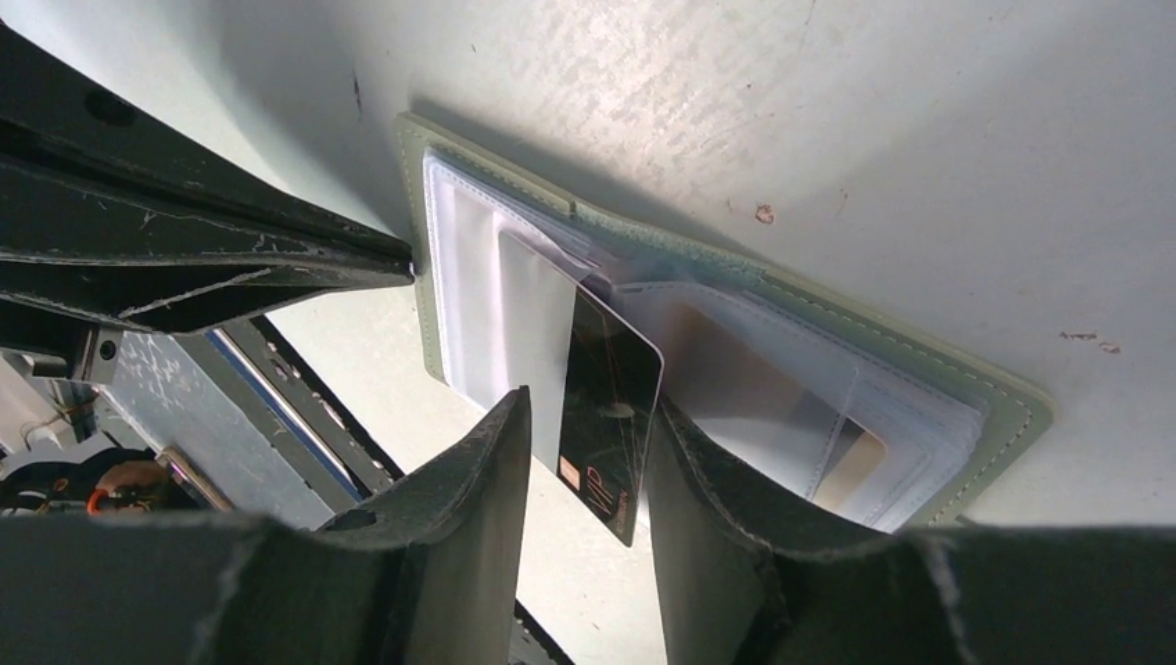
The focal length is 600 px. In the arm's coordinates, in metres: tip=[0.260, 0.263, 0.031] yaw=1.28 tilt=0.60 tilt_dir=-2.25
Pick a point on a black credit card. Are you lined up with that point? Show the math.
Black credit card: pixel (610, 428)
Going straight down, the gripper lands at: (595, 390)
Gap right in the picture ≈ 0.006 m
Gap up in the picture ≈ -0.010 m
Picture right, in the arm's axes = (cos(yaw), sin(yaw)) = (cos(1.28), sin(1.28)) = (0.287, 0.958)
Picture up, in the arm's axes = (-sin(yaw), cos(yaw)) = (-0.958, 0.287)
Move = gap right * picture right + gap up * picture up = 0.006 * (0.287, 0.958) + (-0.010) * (-0.958, 0.287) = (0.011, 0.003) m
Target = tip + move = (0.260, 0.263) + (0.011, 0.003) = (0.271, 0.266) m
Length of the move = sqrt(0.011^2 + 0.003^2) = 0.011 m
Lined up (within 0.02 m)? 0.011 < 0.02, so yes
